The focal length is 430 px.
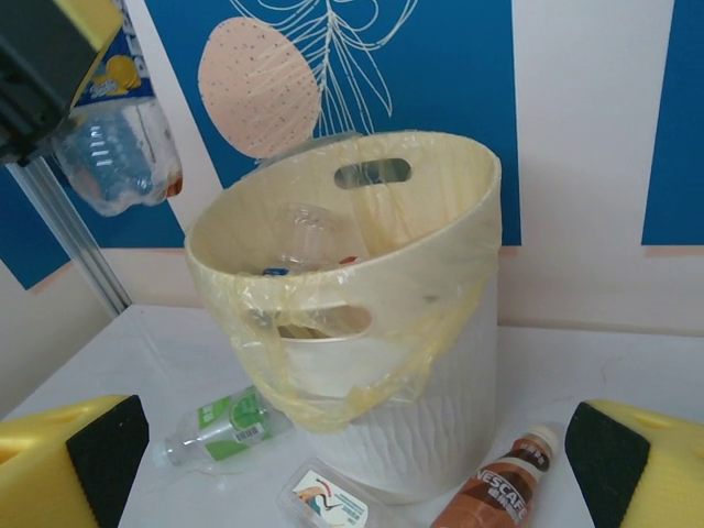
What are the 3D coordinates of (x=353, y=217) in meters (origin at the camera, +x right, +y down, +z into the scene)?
(0.004, -0.055, 0.507)

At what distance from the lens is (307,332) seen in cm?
28.4

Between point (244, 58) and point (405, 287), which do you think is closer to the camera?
point (405, 287)

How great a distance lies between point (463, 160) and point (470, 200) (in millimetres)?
40

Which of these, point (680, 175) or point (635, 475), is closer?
point (635, 475)

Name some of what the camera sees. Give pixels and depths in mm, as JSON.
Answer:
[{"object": "bin", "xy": [440, 286], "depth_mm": 279}, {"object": "held bottle", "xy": [116, 136], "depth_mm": 241}]

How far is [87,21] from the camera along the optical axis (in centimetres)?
21.4

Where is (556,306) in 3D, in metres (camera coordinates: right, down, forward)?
(0.269, 0.055, 0.561)

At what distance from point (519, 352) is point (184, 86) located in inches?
22.05

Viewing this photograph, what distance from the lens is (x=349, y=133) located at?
468 mm

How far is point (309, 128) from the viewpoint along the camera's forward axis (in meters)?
0.54

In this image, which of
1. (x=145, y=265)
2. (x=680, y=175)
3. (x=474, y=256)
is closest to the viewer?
(x=474, y=256)

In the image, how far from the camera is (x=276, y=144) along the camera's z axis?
0.57 meters

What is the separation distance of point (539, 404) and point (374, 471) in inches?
8.48

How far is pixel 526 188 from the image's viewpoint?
48.6 centimetres

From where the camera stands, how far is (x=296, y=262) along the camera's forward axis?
44.5 cm

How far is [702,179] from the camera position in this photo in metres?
0.42

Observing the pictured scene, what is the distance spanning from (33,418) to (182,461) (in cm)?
52.6
